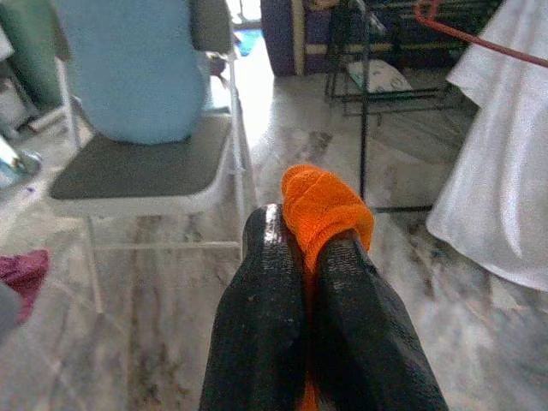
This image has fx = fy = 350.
(1) How much is the distance from the orange cloth @ [324, 206] to the spot at pixel [1, 215]? I need it in m.
Solution: 1.567
(2) Please give distance of the spot at pixel [185, 295] from the spot at pixel [489, 217]. I need it in m.
Solution: 0.802
(3) Tell me the distance from the camera to the orange cloth @ [324, 206]. I need it in m.
Solution: 0.075
(4) How far is the spot at pixel [97, 27] away from the spot at pixel [135, 309]? I need it in m.
Solution: 0.696
